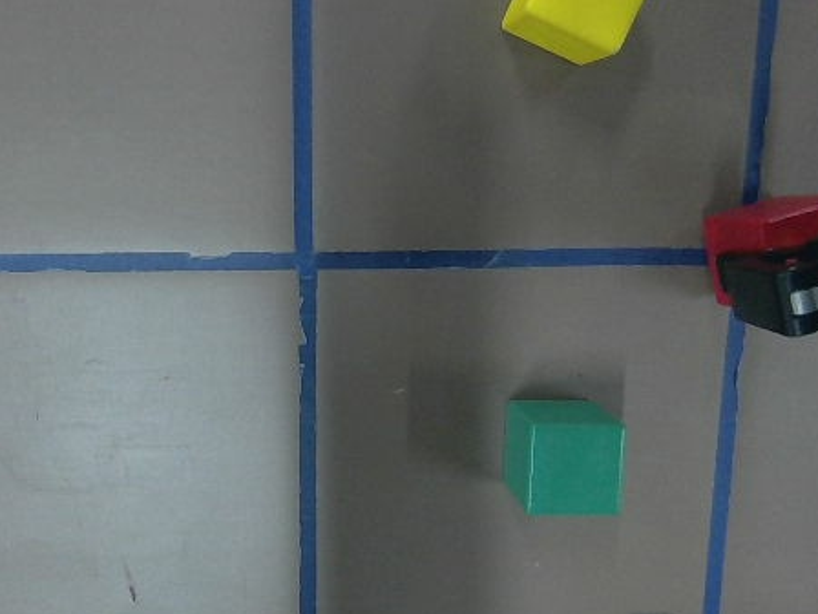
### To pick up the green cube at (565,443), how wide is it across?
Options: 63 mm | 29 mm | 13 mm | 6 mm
63 mm

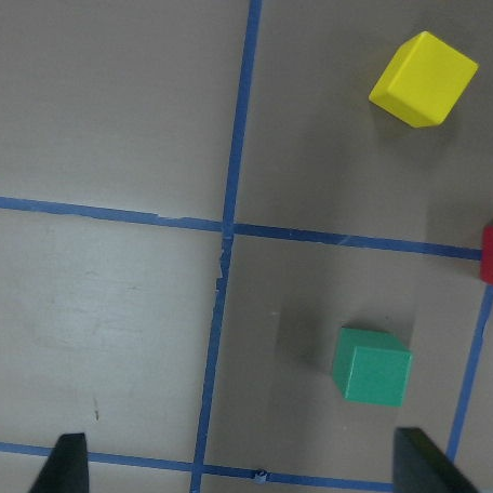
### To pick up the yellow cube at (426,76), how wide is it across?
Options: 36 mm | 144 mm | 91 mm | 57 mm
57 mm

